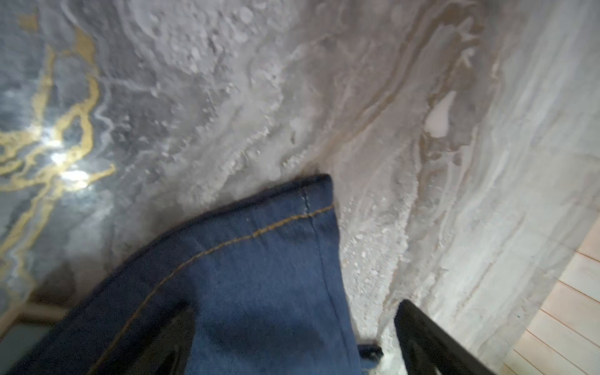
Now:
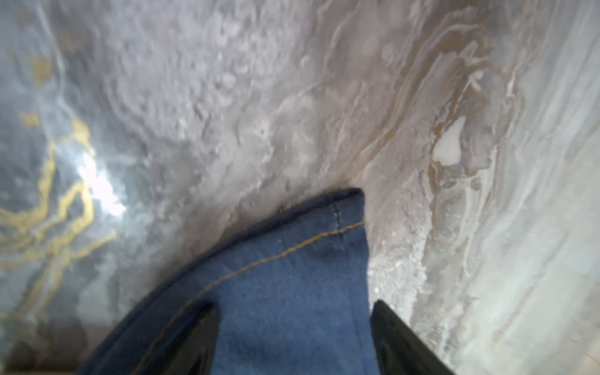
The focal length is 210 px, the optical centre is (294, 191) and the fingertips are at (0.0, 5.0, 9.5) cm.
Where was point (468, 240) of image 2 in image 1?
[445, 213]
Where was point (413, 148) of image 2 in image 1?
[409, 115]
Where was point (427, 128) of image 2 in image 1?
[423, 97]
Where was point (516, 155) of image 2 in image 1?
[492, 135]
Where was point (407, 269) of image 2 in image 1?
[392, 236]
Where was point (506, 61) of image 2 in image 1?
[494, 42]
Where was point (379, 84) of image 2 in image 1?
[385, 46]
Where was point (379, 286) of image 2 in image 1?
[366, 250]
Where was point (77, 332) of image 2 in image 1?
[66, 275]
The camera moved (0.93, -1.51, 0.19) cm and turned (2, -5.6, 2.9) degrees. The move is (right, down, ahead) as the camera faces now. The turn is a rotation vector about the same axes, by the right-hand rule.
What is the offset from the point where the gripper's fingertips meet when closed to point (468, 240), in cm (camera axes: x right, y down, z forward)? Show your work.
Match in image 1: (445, 213)
Lens distortion: small
Corrected for the turn = (445, 213) rotated by (-2, 5.6, -2.9) degrees = (481, 214)
Shift in y = 214 - 240 = -26 px
Pixels from centre = 214 - 191 = 23 px
Depth = (focal length * move down - pixels from centre * move ahead) / shift = (210 * (-1.51) - 23 * 0.19) / (-26) = (-317.1 - 4.37) / (-26) = -321.47 / (-26) = 12.4 cm
Right of the camera: about 10.3 cm
Down from the camera: about 2.6 cm
Offset = (right, down, depth) - fingertips = (10.3, 2.6, 12.4) - (0.0, 5.0, 9.5) = (10.3, -2.4, 2.9) cm
Is that point where the fingertips would close? no
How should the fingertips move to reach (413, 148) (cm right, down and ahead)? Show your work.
Match in image 1: (409, 115)
Lens distortion: small
Corrected for the turn = (409, 115) rotated by (-2, 5.6, -2.9) degrees = (431, 112)
Shift in y = 112 - 148 = -36 px
Pixels from centre = 112 - 191 = -79 px
Depth = (focal length * move down - pixels from centre * move ahead) / shift = (210 * (-1.51) - (-79) * 0.19) / (-36) = (-317.1 - (-15.01)) / (-36) = -302.09 / (-36) = 8.4 cm
Right of the camera = (x - centre x) * depth / focal length = (413 - 294) * 8.4 / 210 = 4.8 cm
Down from the camera = (y - centre y) * depth / focal length = (148 - 191) * 8.4 / 210 = -1.7 cm
Offset = (right, down, depth) - fingertips = (4.8, -1.7, 8.4) - (0.0, 5.0, 9.5) = (4.8, -6.7, -1.1) cm
Is that point where the fingertips would close? no
